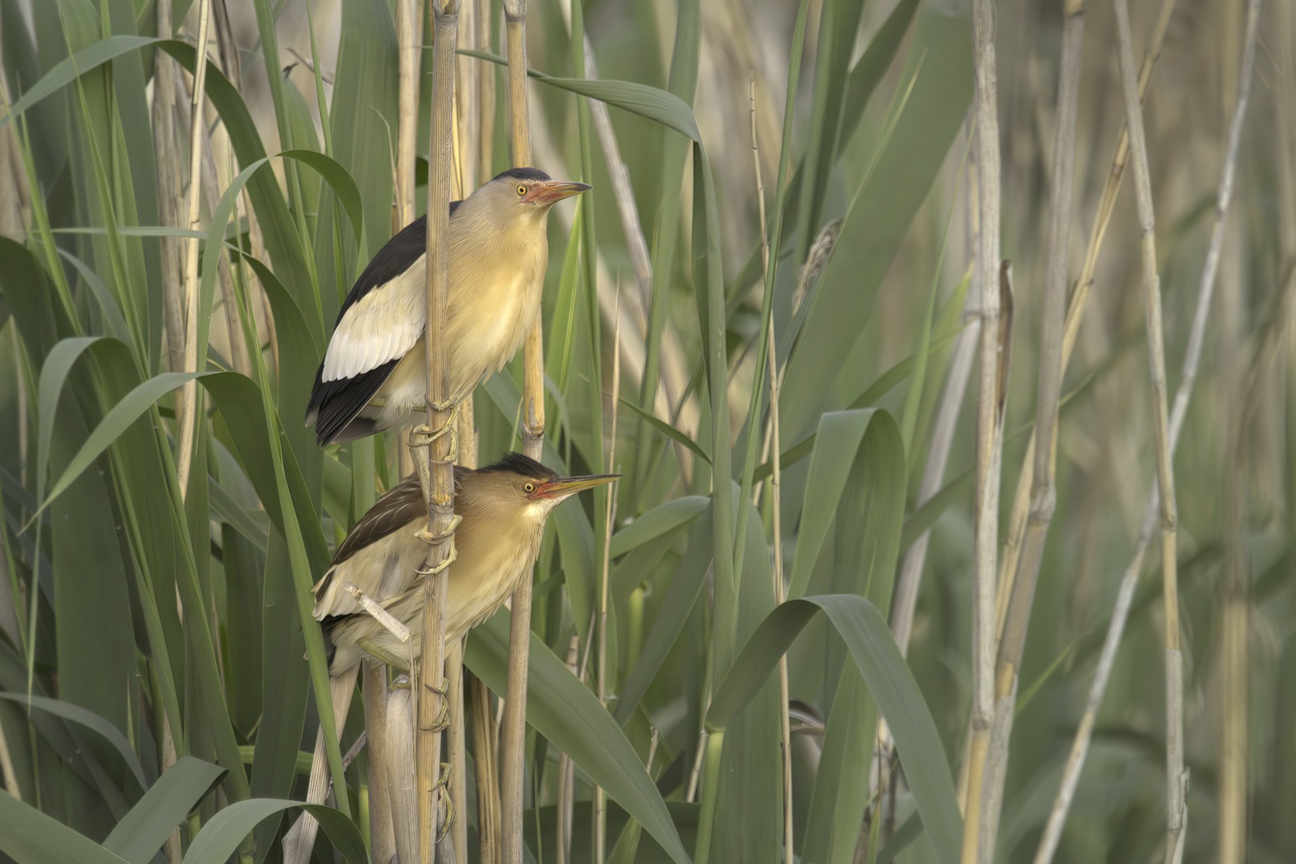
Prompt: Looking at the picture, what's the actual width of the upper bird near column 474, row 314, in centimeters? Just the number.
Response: 10.4

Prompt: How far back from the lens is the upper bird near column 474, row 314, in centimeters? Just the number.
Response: 99.3

